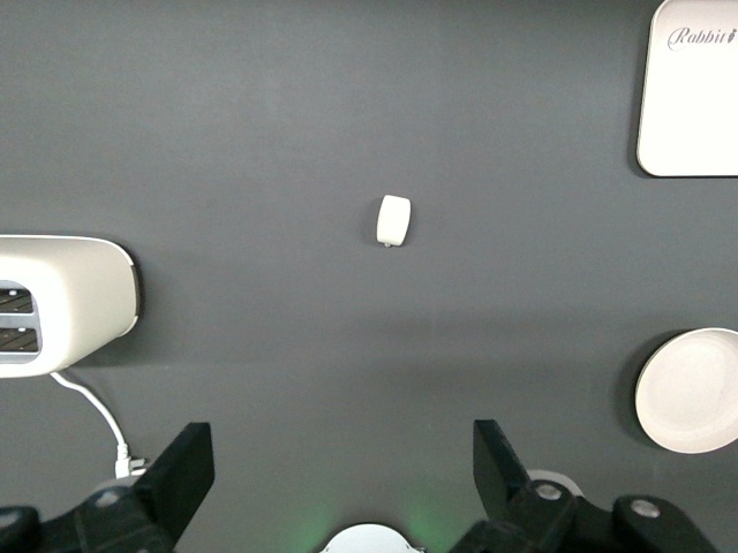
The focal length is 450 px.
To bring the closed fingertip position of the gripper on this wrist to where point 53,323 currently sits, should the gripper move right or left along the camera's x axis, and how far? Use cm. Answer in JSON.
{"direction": "left", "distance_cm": 31.1}

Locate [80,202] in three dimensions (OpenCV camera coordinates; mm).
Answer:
(-383, -104, 580)

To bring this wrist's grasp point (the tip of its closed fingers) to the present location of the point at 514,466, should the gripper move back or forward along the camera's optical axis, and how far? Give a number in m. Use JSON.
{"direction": "back", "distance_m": 0.045}

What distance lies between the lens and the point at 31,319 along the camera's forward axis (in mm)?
451

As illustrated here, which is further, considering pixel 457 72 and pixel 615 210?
pixel 615 210

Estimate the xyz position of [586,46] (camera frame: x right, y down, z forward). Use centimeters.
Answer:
(27.3, -30.0, 56.5)

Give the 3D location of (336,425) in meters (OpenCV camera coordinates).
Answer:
(-0.054, 0.214, 0.661)

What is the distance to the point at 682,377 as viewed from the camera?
2.162 ft

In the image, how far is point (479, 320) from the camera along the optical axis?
25.02 inches

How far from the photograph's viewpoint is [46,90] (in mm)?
551

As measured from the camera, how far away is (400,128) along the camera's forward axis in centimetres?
57.8

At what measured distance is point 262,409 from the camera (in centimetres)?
65.1

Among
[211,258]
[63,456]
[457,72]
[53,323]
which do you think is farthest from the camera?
[63,456]

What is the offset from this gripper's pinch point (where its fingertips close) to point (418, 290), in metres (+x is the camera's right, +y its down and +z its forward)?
(0.073, -0.049, 0.459)

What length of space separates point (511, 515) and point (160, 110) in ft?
2.009

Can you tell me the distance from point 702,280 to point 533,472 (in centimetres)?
37.1

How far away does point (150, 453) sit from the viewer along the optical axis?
65.9 cm

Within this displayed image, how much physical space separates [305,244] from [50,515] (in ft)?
1.876

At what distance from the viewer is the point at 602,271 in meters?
0.628

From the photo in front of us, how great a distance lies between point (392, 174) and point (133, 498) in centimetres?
52.5

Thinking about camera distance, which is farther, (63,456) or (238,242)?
(63,456)

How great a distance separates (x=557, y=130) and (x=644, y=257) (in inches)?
8.64

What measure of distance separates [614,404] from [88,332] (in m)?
0.713

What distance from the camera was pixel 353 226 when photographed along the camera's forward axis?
1.974 ft

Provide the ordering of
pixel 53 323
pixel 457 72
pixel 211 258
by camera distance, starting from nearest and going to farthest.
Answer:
pixel 53 323 < pixel 457 72 < pixel 211 258

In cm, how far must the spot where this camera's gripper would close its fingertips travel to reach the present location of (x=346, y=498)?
59.0

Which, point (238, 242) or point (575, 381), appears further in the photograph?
point (575, 381)
